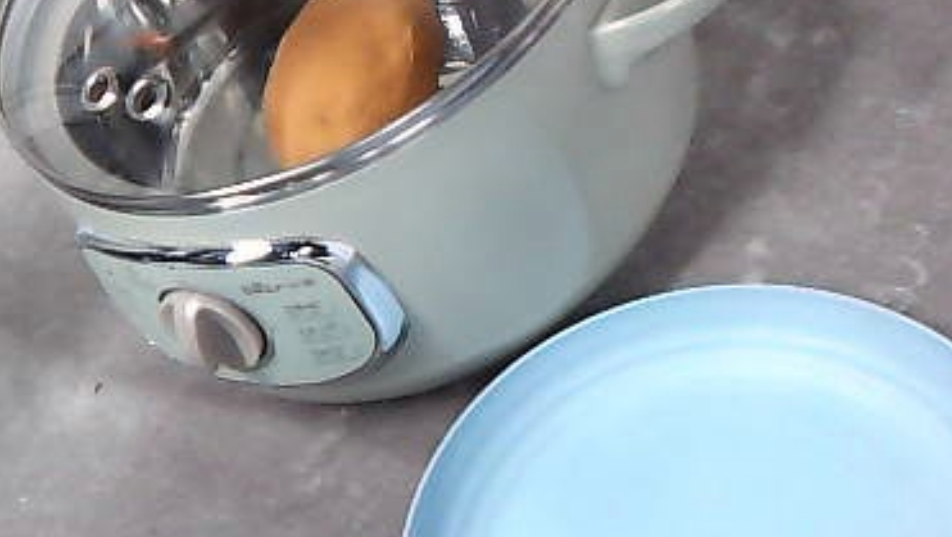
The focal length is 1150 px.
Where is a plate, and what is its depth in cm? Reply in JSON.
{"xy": [712, 456], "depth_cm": 39.2}
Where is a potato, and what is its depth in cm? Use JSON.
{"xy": [357, 57], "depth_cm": 41.3}
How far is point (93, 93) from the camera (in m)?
0.44
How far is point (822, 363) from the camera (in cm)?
38.8
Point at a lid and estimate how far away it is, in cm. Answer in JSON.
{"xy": [142, 32], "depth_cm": 46.4}
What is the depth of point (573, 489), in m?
0.41
